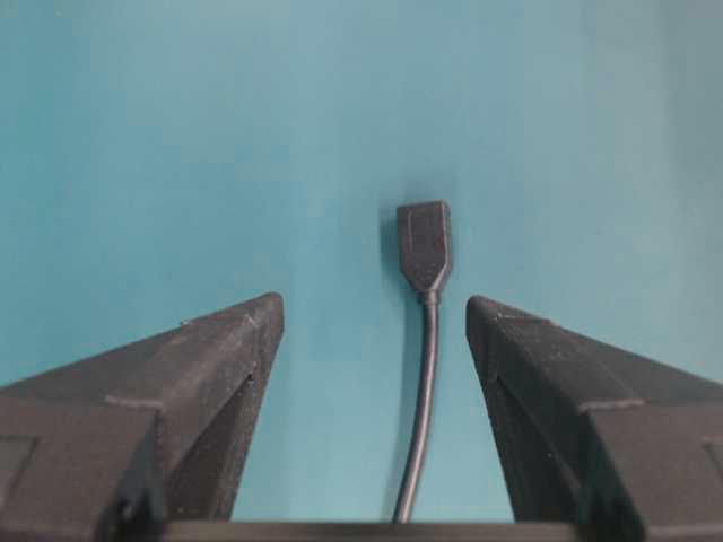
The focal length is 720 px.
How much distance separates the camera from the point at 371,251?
0.25m

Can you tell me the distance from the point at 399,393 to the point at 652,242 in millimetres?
100

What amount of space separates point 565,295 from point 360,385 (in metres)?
0.08

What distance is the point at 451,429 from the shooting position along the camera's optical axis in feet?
0.80

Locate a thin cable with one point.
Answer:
(420, 419)

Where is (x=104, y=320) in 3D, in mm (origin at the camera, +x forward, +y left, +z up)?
(259, 88, -19)

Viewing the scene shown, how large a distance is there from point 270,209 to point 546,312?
0.337 ft

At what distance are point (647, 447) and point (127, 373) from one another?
60 mm

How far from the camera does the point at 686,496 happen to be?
0.213 feet

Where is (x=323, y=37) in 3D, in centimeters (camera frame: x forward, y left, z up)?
(26.4, 0.9, 8.4)

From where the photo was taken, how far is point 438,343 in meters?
0.25

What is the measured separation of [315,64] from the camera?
0.863 feet

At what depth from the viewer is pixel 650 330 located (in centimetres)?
23.9

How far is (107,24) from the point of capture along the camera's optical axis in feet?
0.90

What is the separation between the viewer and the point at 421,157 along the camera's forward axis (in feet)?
0.84
